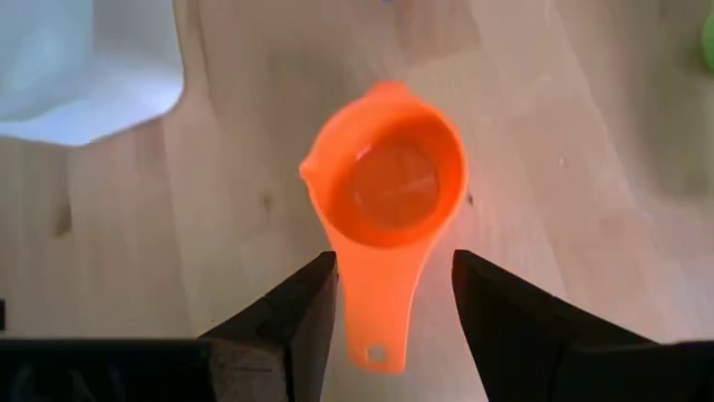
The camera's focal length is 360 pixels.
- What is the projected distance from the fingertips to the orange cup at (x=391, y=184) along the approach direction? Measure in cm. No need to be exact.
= 10
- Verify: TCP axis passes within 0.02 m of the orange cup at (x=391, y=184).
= yes
